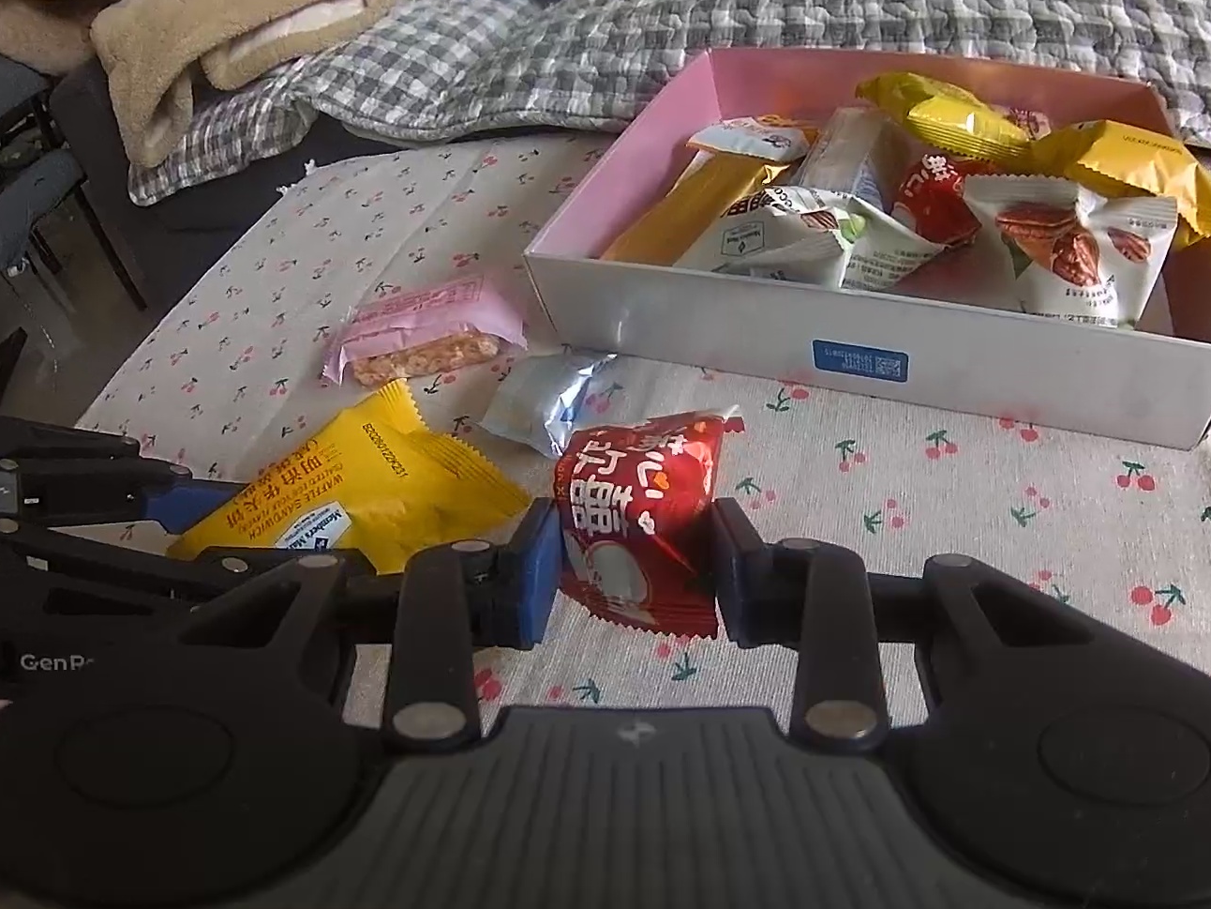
In this image, the depth of the small silver-blue packet near x=537, y=404 is roughly 25.1 cm.
From the image, the width of the pink snack bar pack is estimated at 3.7 cm.
Comparing how far the red snack packet near x=631, y=489 and the pink snack bar pack are from the camera, the nearer is the red snack packet.
